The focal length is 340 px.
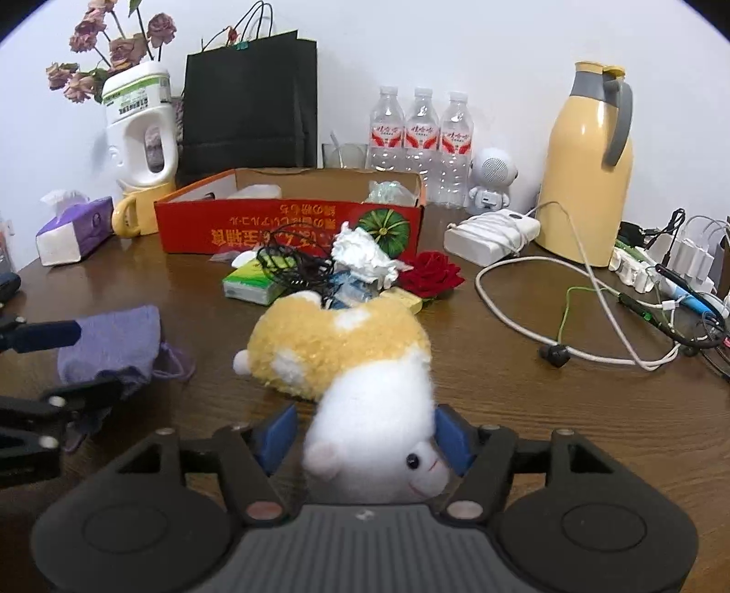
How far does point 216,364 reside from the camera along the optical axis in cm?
22.2

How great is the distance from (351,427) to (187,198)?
1.469 ft

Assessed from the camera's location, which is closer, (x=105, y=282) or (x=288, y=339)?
(x=288, y=339)

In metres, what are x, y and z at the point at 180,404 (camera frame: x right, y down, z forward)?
(-0.118, 0.067, 0.187)

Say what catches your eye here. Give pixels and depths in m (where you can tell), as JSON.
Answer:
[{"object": "red fabric rose", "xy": [432, 271], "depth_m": 0.297}, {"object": "white packet", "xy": [256, 191]}, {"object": "green tissue pack", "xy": [251, 283], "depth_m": 0.287}, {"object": "yellow-and-white plush toy", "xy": [347, 361], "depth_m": 0.143}, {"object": "long red cardboard box", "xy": [287, 228], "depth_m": 0.356}]

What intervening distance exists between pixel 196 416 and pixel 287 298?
0.309 feet

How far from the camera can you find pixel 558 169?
415 millimetres

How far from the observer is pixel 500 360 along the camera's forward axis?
0.239m

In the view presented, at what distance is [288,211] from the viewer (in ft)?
1.134

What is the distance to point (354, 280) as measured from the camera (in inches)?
11.23

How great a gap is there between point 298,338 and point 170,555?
12.1cm

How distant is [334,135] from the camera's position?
0.632m

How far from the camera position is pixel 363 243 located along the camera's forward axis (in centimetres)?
30.1

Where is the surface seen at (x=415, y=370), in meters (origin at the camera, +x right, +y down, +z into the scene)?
(0.021, 0.031, 0.139)

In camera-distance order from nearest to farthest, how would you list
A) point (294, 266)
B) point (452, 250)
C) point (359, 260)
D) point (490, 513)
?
point (490, 513), point (359, 260), point (294, 266), point (452, 250)

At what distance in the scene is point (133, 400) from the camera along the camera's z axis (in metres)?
0.184

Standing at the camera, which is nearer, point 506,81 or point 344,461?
point 344,461

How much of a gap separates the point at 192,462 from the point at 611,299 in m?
0.446
